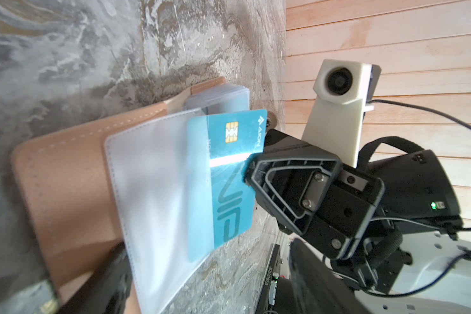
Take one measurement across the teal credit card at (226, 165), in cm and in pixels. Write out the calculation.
Real size ≈ 8.0 cm
Edges: (226, 241), (227, 113)
Apparent size = √((227 - 226)² + (241 - 113)²) = 128 px
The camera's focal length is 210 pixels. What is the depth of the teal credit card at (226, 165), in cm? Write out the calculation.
Depth = focal length × real size / apparent size = 210 × 8.0 / 128 = 13.1 cm
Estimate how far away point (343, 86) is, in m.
0.176
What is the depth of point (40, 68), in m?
0.071
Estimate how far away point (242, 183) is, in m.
0.137
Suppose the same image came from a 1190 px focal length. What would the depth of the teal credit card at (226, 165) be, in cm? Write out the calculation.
Depth = focal length × real size / apparent size = 1190 × 8.0 / 128 = 74.4 cm
